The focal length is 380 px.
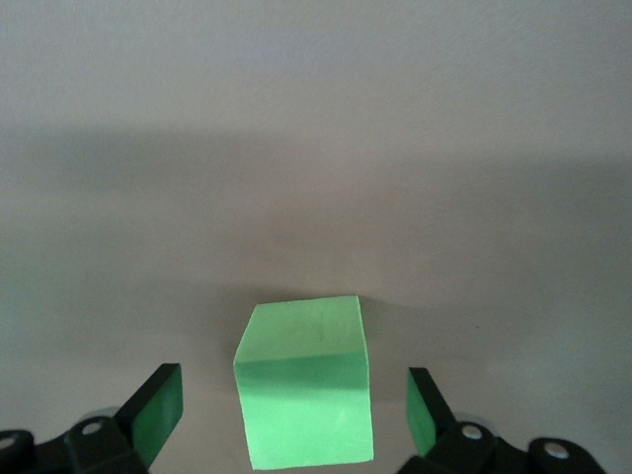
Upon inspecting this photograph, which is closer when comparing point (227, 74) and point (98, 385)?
point (227, 74)

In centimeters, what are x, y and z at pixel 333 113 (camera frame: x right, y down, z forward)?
(0.7, -5.9, 17.6)

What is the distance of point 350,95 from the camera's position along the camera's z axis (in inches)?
6.78

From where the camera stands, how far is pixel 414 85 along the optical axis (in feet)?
0.554

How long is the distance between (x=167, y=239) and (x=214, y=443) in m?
0.163

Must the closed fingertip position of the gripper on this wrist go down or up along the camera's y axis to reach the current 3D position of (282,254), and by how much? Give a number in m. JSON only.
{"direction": "up", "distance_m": 0.055}

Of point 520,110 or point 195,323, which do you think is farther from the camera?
point 195,323

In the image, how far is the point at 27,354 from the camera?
0.248 metres

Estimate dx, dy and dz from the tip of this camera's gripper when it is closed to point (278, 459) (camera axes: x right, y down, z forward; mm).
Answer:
(-9, 41, 15)

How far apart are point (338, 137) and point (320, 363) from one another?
103mm

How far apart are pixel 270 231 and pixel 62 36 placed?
128 mm

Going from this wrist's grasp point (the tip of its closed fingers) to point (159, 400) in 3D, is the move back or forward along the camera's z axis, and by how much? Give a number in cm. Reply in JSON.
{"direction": "back", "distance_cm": 3.5}

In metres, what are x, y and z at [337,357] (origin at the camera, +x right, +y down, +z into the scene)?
(0.008, 0.049, 0.161)

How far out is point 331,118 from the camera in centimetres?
17.7

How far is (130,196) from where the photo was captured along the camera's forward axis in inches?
7.82

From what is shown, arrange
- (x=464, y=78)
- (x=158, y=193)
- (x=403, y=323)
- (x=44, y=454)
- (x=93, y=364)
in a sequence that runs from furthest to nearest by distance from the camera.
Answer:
(x=93, y=364), (x=403, y=323), (x=158, y=193), (x=464, y=78), (x=44, y=454)

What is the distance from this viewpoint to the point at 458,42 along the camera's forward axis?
6.34 inches

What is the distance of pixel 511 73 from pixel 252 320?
0.170m

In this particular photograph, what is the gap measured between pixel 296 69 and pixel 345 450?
0.175m

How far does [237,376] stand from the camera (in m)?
0.164

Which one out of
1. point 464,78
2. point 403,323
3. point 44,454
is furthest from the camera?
point 403,323

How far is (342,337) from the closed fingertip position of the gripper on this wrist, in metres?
0.030

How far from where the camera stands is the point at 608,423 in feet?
0.812

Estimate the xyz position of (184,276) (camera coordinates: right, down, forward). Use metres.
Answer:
(-0.077, 0.020, 0.218)

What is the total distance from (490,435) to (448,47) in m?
0.148

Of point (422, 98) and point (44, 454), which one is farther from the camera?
point (422, 98)

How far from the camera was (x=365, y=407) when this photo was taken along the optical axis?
0.549 ft
